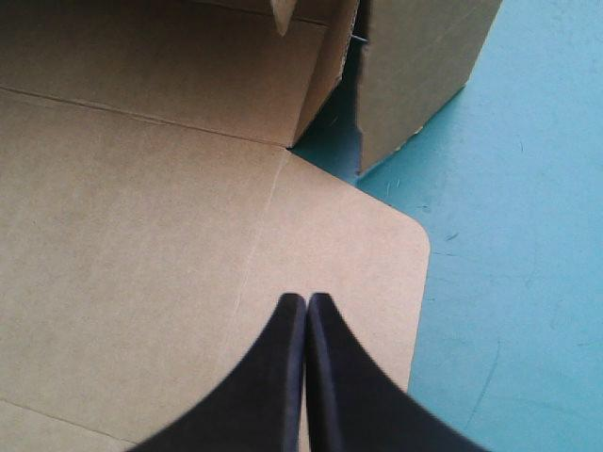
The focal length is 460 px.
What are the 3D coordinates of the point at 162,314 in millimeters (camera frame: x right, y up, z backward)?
(-76, -61, -258)

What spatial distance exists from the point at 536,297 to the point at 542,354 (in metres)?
0.029

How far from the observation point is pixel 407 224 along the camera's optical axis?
0.269 m

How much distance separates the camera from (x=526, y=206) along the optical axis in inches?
10.61

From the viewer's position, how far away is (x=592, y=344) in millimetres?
242

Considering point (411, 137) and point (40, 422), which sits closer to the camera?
point (40, 422)

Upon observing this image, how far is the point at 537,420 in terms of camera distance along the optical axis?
0.232 m

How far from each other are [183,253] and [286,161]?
0.272ft

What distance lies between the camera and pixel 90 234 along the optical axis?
0.906ft

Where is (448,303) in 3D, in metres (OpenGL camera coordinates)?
(0.081, -0.054, -0.253)

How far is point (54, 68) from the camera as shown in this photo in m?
0.319

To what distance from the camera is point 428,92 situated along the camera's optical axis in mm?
256

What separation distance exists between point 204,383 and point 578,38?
31.3 cm

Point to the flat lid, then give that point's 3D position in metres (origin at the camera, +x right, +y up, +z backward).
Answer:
(142, 235), at (-0.092, -0.019, -0.275)

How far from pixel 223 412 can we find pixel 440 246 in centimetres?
21.6

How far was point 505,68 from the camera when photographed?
0.302m

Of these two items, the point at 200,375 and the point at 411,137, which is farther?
the point at 411,137
